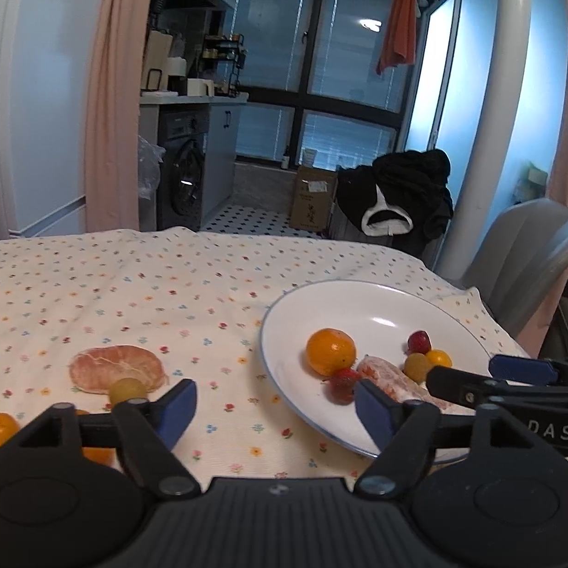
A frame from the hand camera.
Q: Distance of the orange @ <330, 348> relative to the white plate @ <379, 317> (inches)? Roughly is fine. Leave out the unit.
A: 4
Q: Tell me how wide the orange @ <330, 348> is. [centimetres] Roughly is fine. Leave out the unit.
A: 4
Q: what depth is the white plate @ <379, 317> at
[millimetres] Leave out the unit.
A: 328
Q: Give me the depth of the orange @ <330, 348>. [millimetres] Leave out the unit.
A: 253
